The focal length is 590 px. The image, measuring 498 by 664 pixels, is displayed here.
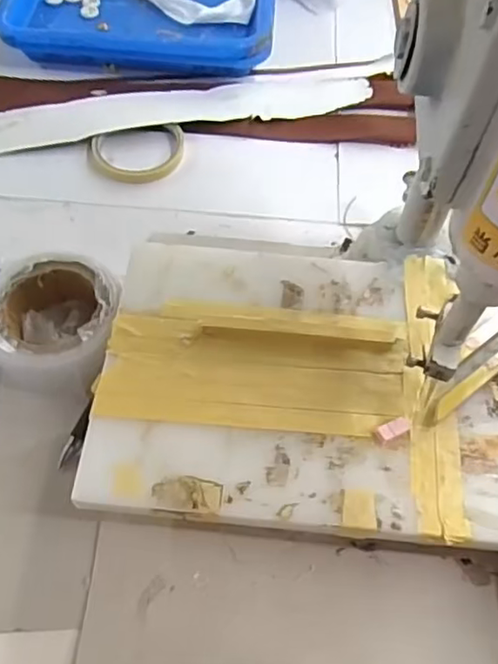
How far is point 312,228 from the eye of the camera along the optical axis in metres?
0.542

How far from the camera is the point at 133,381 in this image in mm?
388

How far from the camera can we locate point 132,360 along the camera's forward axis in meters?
0.395

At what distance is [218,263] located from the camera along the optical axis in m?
0.439

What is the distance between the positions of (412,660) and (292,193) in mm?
394

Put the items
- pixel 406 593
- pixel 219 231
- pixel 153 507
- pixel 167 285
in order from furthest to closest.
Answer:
pixel 219 231, pixel 167 285, pixel 406 593, pixel 153 507

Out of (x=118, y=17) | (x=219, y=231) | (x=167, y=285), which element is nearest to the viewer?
(x=167, y=285)

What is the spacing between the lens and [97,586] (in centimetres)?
37.9

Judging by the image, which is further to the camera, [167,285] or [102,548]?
[167,285]

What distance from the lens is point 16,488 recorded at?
0.411 meters

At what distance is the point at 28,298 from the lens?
0.459 metres

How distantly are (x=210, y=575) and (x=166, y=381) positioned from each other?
0.428ft

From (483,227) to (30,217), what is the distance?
0.408 metres

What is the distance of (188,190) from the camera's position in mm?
561

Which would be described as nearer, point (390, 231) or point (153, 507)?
point (153, 507)

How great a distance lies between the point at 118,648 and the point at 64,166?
0.414 metres

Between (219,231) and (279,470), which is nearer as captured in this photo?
(279,470)

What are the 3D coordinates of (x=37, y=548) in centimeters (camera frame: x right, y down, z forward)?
(-14.1, 14.5, 39.2)

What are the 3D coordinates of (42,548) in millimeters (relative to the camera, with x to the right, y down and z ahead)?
(-138, 145, 392)

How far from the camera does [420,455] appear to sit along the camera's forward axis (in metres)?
0.368

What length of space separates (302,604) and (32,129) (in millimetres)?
487

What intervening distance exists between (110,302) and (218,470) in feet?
0.505

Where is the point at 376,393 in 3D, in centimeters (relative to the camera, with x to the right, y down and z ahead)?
(8.4, 4.1, 38.8)
